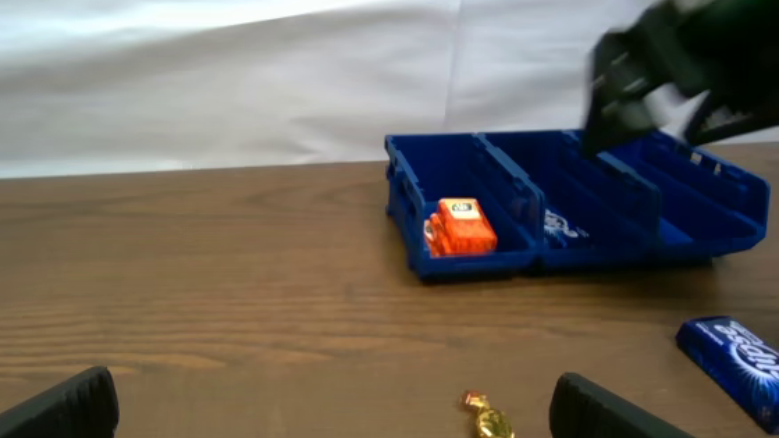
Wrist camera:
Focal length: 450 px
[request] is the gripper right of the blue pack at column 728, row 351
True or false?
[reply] False.
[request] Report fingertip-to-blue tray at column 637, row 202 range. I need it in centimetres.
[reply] Around 39.0 centimeters.
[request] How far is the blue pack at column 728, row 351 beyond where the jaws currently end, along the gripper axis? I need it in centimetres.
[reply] Around 17.3 centimeters.
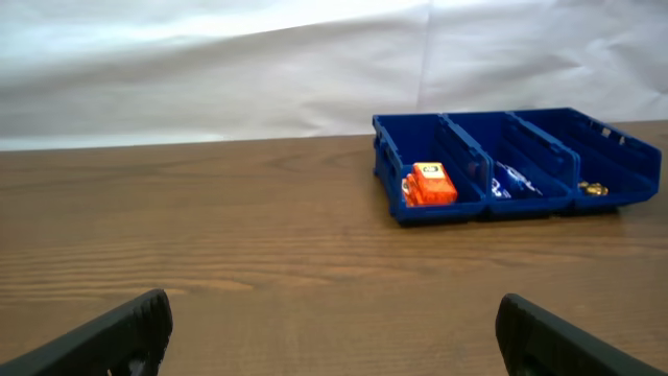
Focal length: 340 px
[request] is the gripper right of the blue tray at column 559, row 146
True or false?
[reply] False.
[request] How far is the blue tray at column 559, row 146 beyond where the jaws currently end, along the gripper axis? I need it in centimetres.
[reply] Around 30.5 centimeters.
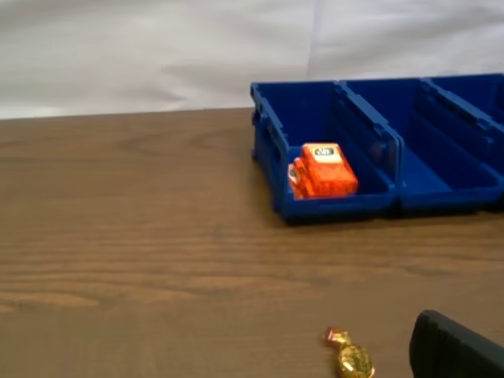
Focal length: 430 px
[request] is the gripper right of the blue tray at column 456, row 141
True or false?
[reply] False.
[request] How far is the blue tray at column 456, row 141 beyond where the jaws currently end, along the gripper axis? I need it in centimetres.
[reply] Around 33.6 centimeters.
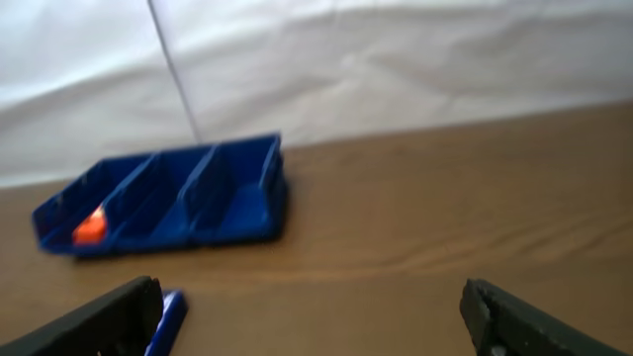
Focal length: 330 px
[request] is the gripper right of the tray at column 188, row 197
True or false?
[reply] True.
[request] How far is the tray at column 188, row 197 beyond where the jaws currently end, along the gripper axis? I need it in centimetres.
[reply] Around 24.7 centimeters.
